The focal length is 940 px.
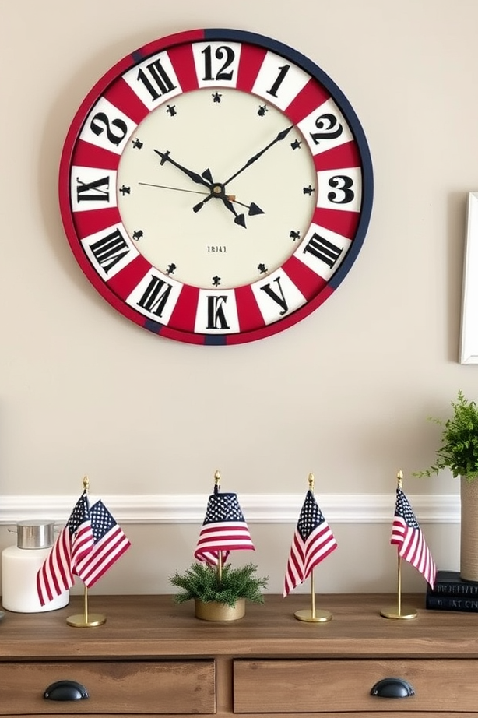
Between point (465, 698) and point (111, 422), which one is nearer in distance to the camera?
point (465, 698)

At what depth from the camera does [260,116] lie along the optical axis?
251 cm

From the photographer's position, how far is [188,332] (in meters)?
2.50

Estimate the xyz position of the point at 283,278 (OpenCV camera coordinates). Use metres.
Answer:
(0.12, -0.21, 2.51)

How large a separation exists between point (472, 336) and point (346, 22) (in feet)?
2.92

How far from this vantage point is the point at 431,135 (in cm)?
256

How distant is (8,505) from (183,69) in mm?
1228

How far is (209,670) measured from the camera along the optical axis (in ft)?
6.79

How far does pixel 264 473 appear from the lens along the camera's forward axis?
253 cm

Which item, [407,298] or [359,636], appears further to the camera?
[407,298]

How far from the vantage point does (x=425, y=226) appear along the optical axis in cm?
256

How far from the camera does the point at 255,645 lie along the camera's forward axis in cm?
207

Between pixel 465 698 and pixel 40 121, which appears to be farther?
pixel 40 121

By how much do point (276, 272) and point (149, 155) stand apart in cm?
45

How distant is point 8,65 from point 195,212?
616 mm

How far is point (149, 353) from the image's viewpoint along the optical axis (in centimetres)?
252

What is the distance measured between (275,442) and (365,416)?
254 mm

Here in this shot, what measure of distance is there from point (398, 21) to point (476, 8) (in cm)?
21

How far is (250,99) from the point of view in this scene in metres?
2.51

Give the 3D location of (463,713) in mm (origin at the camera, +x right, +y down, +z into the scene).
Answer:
(508, 801, 2100)

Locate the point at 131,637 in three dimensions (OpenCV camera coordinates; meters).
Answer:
(-0.24, 0.63, 2.08)
